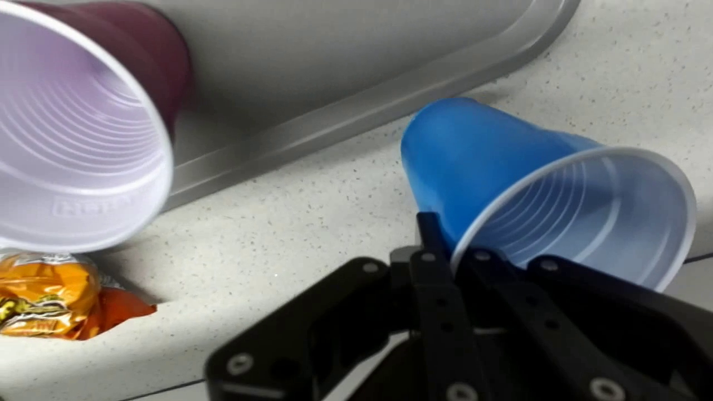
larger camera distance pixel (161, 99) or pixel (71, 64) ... Pixel (71, 64).
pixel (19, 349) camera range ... 35 cm.
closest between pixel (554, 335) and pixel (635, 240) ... Pixel (554, 335).
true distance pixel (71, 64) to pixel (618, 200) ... 26 cm.
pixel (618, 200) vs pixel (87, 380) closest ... Pixel (618, 200).
